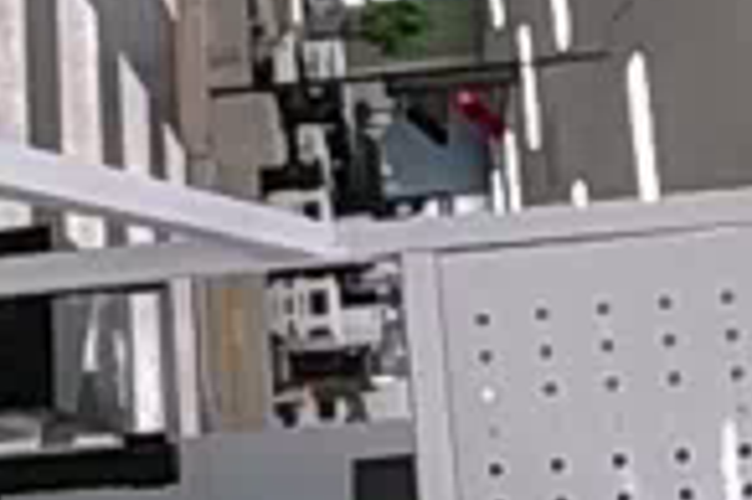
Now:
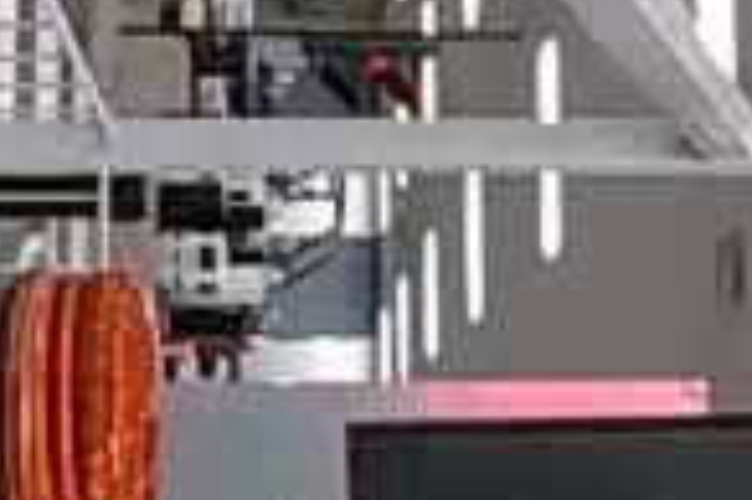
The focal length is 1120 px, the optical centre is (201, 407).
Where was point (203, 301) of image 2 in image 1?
[320, 345]
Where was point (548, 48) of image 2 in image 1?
[635, 65]
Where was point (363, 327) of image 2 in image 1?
hidden
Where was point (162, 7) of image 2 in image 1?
[254, 65]
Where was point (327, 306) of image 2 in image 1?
hidden
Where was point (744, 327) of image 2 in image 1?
out of view
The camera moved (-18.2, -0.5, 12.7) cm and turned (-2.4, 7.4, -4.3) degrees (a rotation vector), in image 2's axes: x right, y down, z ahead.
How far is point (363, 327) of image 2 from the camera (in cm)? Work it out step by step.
In image 1: hidden, so can't triangulate
Depth ≈ 871.5 cm
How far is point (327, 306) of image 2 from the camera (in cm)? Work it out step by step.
In image 1: hidden, so can't triangulate
Depth ≈ 877.0 cm
